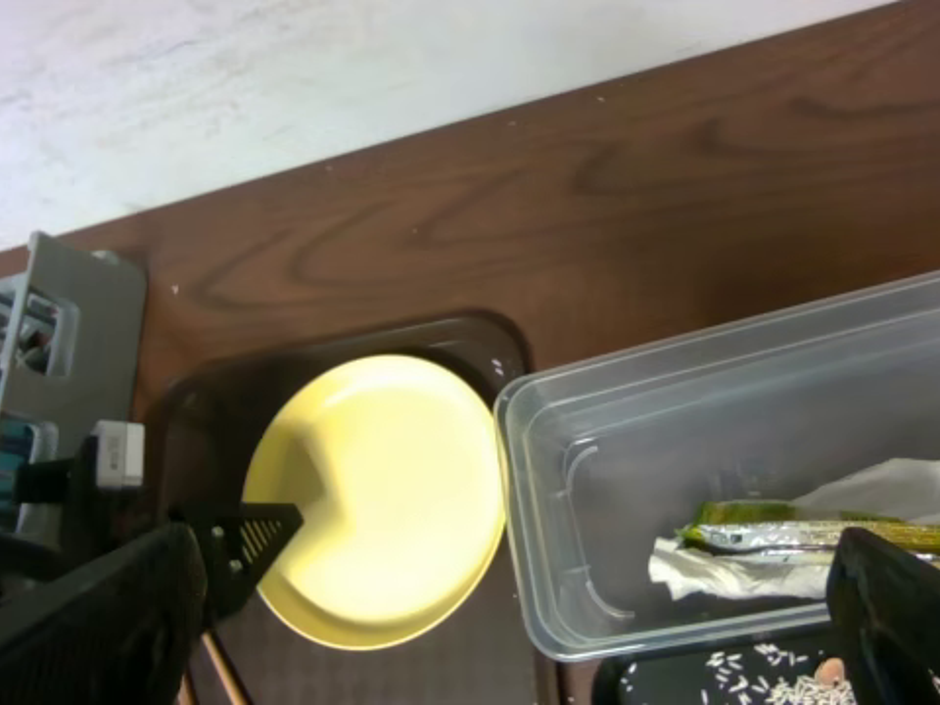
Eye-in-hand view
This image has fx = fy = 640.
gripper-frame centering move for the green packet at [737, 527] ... 12 cm right, then 15 cm down
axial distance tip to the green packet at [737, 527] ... 19 cm
